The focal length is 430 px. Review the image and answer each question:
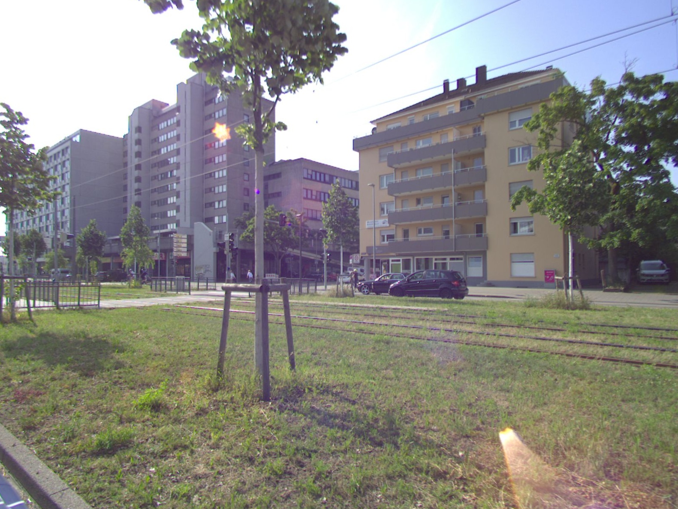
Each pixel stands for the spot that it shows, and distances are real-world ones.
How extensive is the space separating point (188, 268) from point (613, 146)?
217 ft

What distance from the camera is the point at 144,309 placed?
1651 centimetres

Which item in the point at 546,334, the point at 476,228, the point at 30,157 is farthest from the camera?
the point at 476,228

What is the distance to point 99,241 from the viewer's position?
39.5m

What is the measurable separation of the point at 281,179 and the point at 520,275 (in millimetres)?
53314

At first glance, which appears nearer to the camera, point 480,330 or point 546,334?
point 546,334

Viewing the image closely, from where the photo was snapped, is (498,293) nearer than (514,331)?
No

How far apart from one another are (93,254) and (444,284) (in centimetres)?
3373

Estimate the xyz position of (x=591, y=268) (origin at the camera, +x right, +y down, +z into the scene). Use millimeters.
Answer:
(22895, 1177, 40003)

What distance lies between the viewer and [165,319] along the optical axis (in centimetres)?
1246

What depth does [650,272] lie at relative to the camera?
32.5 metres

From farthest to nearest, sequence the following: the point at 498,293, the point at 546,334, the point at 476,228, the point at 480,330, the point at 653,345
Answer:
the point at 476,228 → the point at 498,293 → the point at 480,330 → the point at 546,334 → the point at 653,345

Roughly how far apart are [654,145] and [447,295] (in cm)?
1509

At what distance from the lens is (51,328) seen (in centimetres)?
952

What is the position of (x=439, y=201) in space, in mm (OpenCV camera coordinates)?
(9256, -4747, 40051)

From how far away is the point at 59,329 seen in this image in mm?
9155

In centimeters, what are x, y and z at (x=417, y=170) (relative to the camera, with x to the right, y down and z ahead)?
(750, -787, 4158)

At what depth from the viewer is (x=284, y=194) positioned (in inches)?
3085

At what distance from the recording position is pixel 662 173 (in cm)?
2447

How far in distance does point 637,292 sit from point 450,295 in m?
14.7

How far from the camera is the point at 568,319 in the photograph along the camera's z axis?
38.5 feet

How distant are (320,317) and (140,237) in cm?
2622

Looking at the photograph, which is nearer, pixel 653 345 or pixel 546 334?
pixel 653 345
